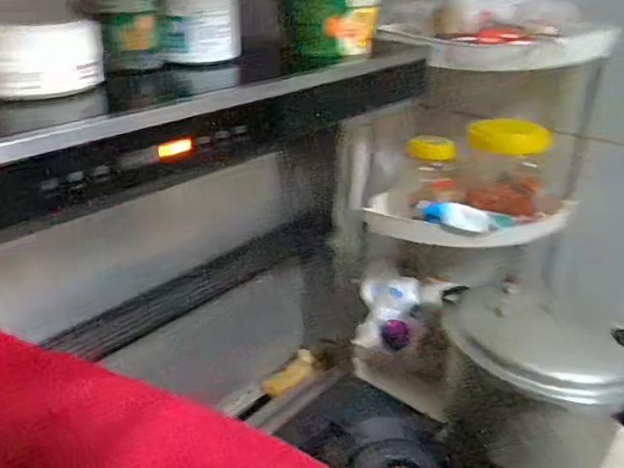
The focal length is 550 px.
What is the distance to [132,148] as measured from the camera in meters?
0.407

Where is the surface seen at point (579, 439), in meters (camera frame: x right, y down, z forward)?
(0.330, 0.254, 0.700)

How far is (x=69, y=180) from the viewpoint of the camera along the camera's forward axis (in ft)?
1.237

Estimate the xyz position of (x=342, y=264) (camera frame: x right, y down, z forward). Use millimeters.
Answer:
(49, 50, 912)

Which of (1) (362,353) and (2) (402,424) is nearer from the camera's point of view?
(2) (402,424)

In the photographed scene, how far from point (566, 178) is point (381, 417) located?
462 millimetres

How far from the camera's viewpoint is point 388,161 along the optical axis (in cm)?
97.4

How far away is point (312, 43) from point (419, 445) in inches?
23.02

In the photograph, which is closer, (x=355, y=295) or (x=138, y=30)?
(x=138, y=30)

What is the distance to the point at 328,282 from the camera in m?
0.931

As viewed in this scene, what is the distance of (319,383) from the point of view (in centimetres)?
94.9

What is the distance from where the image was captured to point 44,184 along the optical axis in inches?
14.25

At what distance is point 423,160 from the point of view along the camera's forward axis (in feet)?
2.916

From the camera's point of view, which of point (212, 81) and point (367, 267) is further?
point (367, 267)

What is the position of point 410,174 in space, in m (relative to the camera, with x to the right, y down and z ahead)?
(0.165, -0.100, 0.934)

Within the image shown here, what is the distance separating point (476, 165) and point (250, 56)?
1.959 ft

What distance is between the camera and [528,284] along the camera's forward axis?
3.031 ft

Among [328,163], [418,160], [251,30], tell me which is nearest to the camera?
[251,30]

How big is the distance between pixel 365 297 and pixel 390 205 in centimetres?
17.5

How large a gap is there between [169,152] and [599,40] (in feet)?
1.905

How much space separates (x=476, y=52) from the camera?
902 mm

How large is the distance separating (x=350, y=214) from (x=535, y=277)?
31.5 cm

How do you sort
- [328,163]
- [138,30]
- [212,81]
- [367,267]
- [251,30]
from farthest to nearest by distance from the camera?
[367,267] → [328,163] → [251,30] → [212,81] → [138,30]
